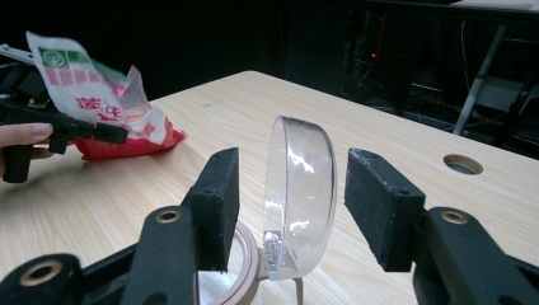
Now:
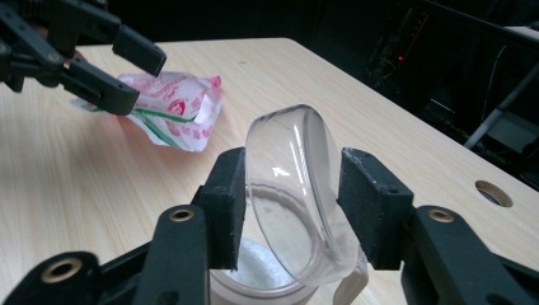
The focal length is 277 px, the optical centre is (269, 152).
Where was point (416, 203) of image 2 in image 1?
hidden
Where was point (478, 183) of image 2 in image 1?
[447, 158]
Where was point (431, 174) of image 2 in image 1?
[398, 162]
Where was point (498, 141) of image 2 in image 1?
[490, 107]
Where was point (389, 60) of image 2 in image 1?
[363, 60]
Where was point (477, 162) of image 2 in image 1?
[444, 137]
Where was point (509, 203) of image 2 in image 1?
[480, 170]
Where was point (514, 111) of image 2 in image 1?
[494, 75]
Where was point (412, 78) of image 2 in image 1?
[389, 70]
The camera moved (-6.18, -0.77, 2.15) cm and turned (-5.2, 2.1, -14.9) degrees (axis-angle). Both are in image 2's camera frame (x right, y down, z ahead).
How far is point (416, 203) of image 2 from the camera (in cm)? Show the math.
Same point in image 1: hidden, so can't triangulate
Estimated depth ≈ 33.6 cm
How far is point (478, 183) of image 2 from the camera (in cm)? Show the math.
Same point in image 1: (447, 158)
Lens distortion: small
Without the rotation = (447, 158) rotated by (5.2, -2.1, 14.9) degrees = (428, 176)
Disparity in x = 428 − 478 = -50 px
Pixels from centre = 428 − 269 = 159 px
Depth = (focal length × move right − pixels from centre × move ahead) ÷ disparity = (277 × (-6.18) − 159 × 2.15) ÷ (-50) = (-1711.86 − 341.85) ÷ (-50) = -2053.71 ÷ (-50) = 41.1 cm
